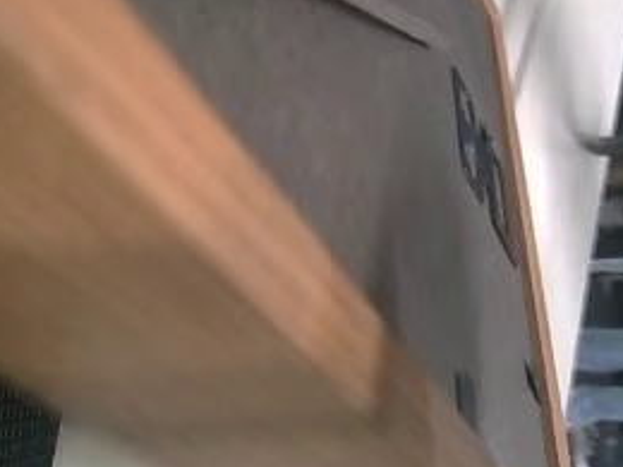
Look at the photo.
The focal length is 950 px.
quick check: the point at (x=394, y=228) or the point at (x=238, y=8) closer to cam?
Options: the point at (x=394, y=228) | the point at (x=238, y=8)
Answer:
the point at (x=238, y=8)
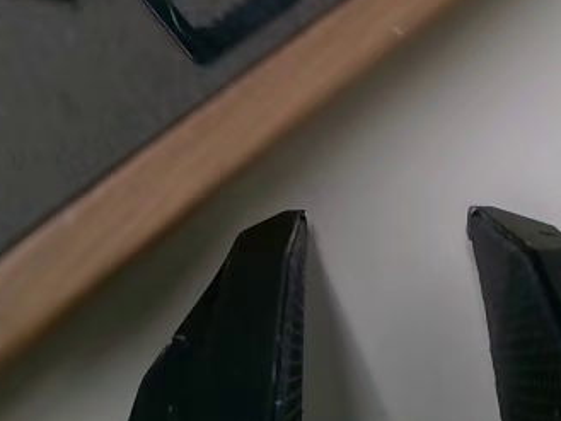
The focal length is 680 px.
quick check: the point at (x=340, y=11) or the point at (x=514, y=265) closer to cam?
Options: the point at (x=340, y=11) | the point at (x=514, y=265)
Answer:
the point at (x=514, y=265)
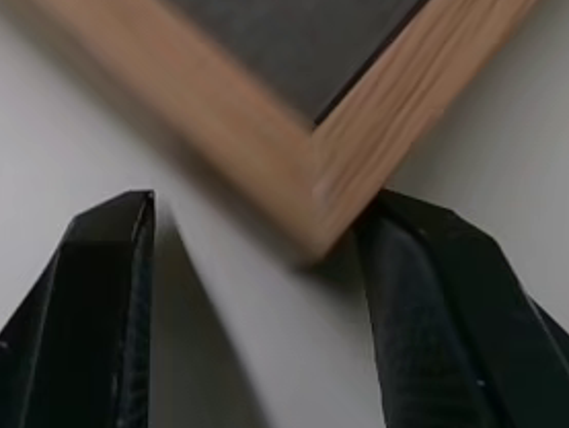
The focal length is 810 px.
quick check: the point at (x=288, y=367) or the point at (x=424, y=322) closer to cam?
Options: the point at (x=424, y=322) | the point at (x=288, y=367)
Answer:
the point at (x=424, y=322)
